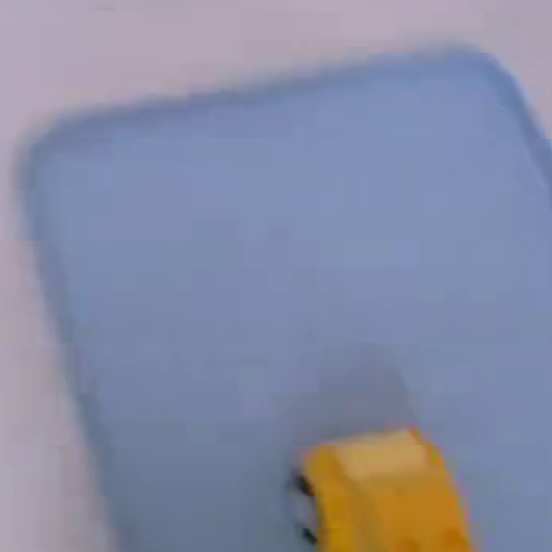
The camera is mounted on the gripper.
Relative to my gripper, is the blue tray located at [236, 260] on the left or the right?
left
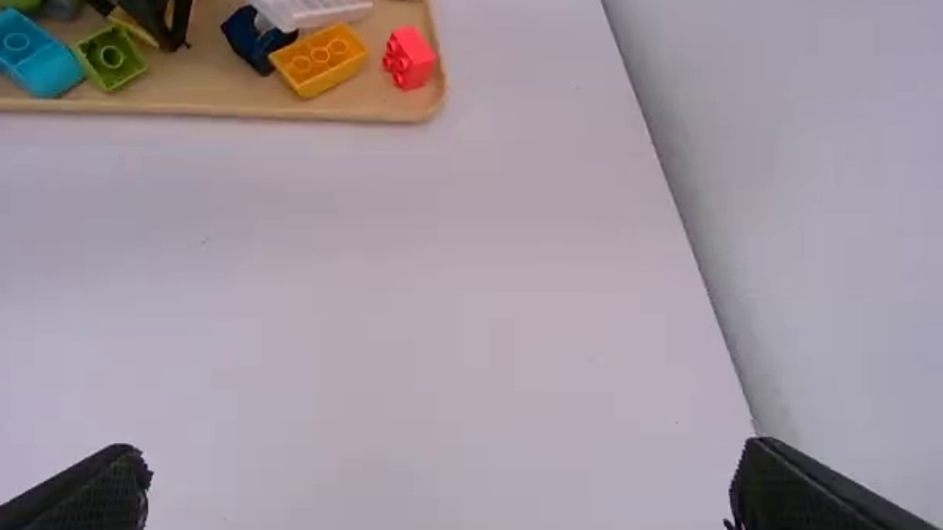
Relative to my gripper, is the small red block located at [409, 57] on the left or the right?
left
